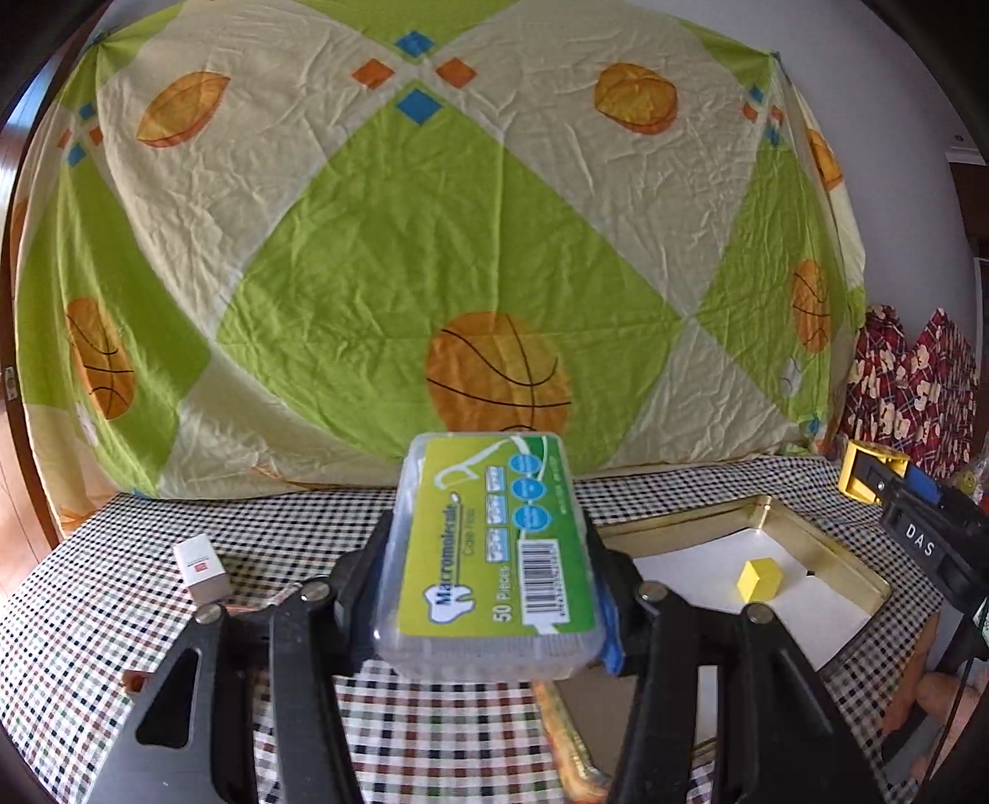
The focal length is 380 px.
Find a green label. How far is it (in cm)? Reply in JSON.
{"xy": [496, 562], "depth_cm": 8.4}
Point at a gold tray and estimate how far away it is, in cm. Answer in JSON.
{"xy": [578, 702], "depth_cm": 17.7}
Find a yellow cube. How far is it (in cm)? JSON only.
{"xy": [760, 579], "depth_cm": 22.0}
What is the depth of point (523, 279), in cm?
36.2
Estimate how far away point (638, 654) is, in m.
0.063
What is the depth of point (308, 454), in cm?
40.7
